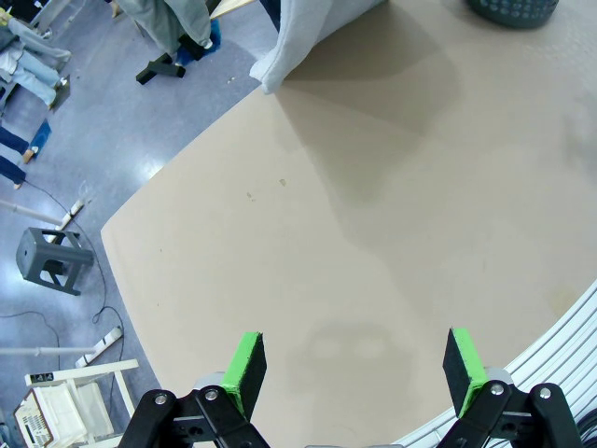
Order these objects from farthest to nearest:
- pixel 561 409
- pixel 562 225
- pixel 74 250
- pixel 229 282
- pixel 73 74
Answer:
pixel 73 74, pixel 74 250, pixel 229 282, pixel 562 225, pixel 561 409

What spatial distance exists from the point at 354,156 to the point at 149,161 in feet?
5.20

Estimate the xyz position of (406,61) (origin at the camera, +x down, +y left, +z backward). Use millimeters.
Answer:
(-272, -178, -484)

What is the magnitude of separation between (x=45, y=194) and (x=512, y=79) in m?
2.87

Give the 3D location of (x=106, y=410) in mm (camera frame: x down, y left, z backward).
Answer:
(1038, 1087, -1507)

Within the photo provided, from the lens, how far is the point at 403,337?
0.41 meters

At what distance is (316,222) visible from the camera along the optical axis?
1.576ft

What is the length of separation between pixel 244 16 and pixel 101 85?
124.8cm

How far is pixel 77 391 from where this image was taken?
1.40 meters

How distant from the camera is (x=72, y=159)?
204.9 cm

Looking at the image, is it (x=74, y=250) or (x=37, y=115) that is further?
(x=37, y=115)

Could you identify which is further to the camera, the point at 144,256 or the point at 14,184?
the point at 14,184

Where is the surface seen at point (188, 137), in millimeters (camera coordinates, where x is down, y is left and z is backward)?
(-481, 575, -1686)

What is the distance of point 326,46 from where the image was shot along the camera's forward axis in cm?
53.8

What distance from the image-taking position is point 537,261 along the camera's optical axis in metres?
0.37

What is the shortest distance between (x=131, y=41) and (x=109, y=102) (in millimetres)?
572

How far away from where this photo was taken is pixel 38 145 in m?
2.28

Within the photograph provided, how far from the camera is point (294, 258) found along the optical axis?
481 millimetres

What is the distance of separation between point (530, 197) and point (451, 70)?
233mm

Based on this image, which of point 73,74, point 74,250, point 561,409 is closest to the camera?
point 561,409

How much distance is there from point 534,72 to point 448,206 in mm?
289

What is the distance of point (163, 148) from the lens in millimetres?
1732

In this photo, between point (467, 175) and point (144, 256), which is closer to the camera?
point (467, 175)
